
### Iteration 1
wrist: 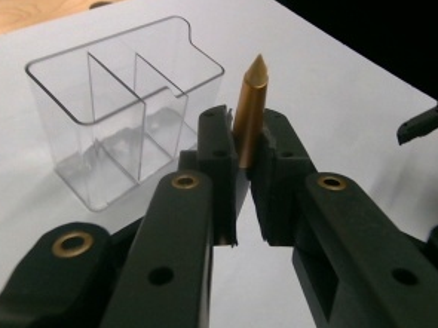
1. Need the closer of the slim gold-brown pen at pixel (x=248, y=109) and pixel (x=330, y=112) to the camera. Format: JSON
{"estimate": "slim gold-brown pen at pixel (x=248, y=109)"}

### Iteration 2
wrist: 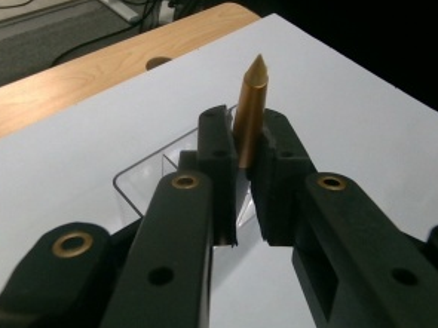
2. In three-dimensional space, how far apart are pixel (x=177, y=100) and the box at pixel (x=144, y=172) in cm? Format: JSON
{"estimate_cm": 20.1}
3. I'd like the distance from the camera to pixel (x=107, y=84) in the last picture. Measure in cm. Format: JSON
{"estimate_cm": 44.1}

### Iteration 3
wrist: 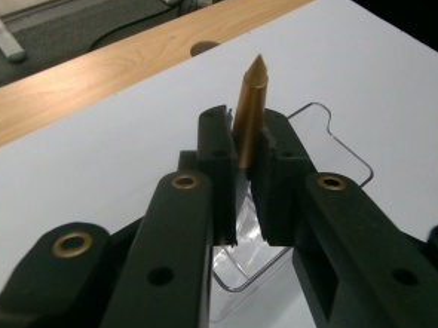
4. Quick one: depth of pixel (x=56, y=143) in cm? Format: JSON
{"estimate_cm": 30.2}
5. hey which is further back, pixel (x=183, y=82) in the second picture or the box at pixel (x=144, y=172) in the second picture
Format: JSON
{"estimate": "pixel (x=183, y=82) in the second picture"}

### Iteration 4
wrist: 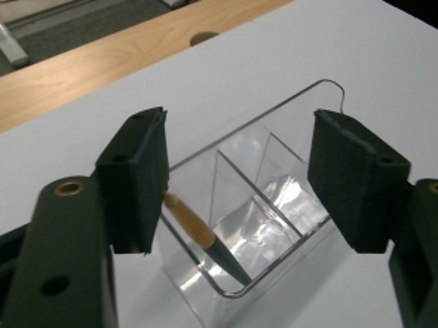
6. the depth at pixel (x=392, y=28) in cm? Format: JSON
{"estimate_cm": 41.0}
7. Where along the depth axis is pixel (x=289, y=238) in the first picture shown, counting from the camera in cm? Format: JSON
{"estimate_cm": 9.3}
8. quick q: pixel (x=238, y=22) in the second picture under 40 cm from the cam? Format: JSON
{"estimate": false}
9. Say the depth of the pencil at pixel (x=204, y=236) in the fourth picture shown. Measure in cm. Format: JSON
{"estimate_cm": 15.8}
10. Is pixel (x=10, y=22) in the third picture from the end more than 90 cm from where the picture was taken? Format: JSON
{"estimate": true}
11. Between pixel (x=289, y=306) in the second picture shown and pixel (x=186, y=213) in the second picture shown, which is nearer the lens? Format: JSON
{"estimate": "pixel (x=186, y=213) in the second picture shown"}
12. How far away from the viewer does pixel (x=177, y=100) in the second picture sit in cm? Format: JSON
{"estimate_cm": 41.1}
